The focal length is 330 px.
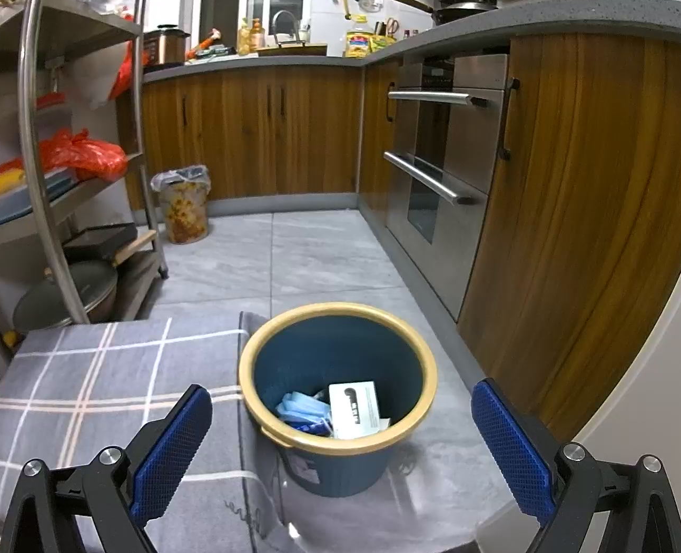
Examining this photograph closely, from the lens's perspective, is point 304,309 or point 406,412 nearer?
point 406,412

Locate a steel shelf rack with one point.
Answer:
(31, 132)

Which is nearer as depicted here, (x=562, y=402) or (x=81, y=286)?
(x=562, y=402)

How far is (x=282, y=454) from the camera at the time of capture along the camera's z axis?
0.41 meters

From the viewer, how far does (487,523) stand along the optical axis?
1.210 feet

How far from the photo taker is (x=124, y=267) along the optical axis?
0.89 m

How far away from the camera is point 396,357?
48.3 centimetres

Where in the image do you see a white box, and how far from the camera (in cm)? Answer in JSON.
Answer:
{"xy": [356, 410], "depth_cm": 45.9}

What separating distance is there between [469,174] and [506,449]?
64.7cm

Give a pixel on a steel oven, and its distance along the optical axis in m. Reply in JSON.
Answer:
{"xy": [443, 158], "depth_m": 0.723}

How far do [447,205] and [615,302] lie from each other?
49.1 cm

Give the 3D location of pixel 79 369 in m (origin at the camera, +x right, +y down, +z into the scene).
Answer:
(-0.431, 0.145, 0.389)

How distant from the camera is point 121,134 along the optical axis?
3.987ft

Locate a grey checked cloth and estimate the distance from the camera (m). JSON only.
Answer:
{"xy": [116, 401], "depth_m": 0.354}

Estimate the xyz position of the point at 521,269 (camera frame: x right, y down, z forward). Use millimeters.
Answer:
(303, -15, 486)

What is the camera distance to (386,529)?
0.41m

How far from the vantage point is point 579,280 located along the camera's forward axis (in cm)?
35.5

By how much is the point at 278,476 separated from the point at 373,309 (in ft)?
1.15

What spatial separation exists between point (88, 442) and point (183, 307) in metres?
0.66

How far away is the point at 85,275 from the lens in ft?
2.09

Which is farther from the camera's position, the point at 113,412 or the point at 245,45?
the point at 245,45
